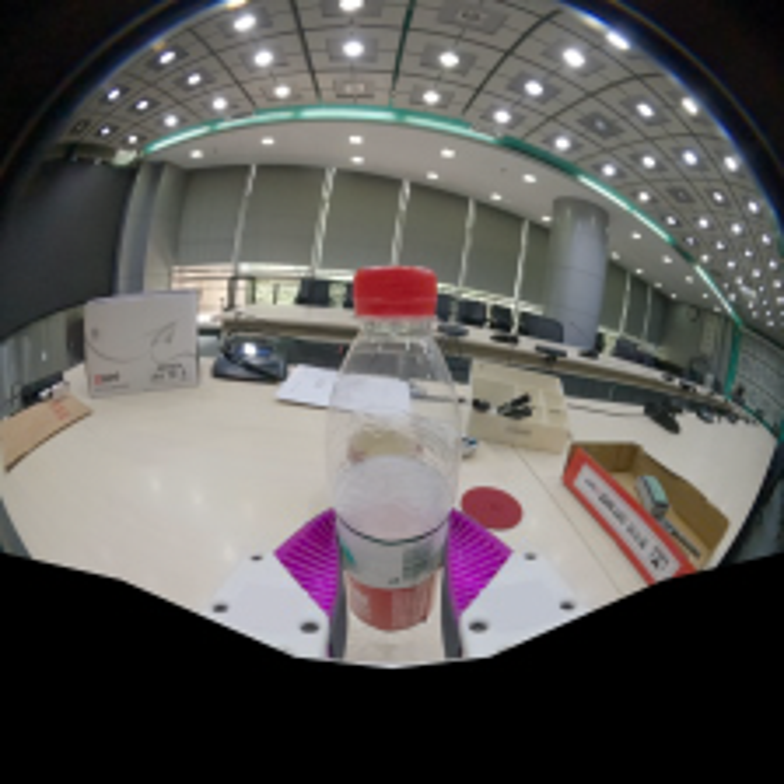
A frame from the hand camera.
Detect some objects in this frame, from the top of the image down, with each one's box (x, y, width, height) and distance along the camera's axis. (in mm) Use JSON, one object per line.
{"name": "black office chair", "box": [294, 276, 35, 32], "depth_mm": 4292}
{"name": "black office chair", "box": [438, 294, 17, 28], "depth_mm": 4853}
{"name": "black office chair", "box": [458, 301, 28, 25], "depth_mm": 5406}
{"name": "black office chair", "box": [490, 304, 24, 28], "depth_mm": 5546}
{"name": "black office chair", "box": [518, 312, 46, 31], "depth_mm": 3351}
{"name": "black conference phone", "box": [214, 332, 73, 50], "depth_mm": 728}
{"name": "black office chair", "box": [612, 336, 28, 28], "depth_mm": 3415}
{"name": "beige storage box", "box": [469, 360, 101, 95], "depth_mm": 534}
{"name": "red round coaster", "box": [462, 486, 63, 42], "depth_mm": 372}

